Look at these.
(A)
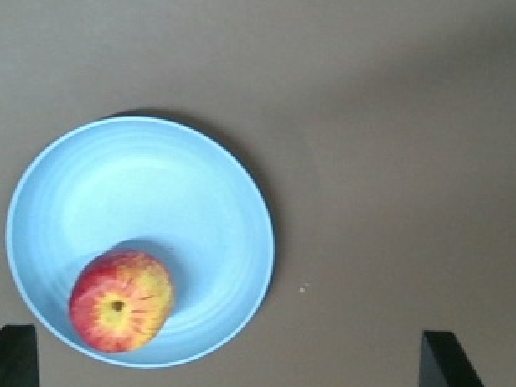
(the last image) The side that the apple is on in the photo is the left.
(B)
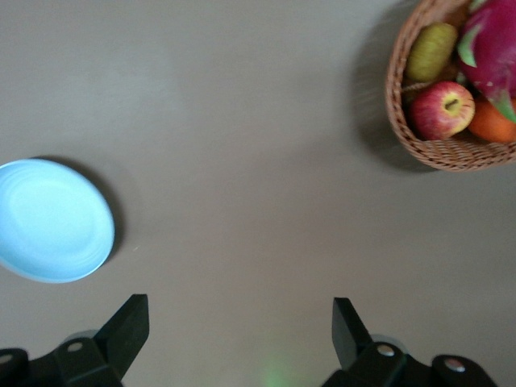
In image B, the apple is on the right.
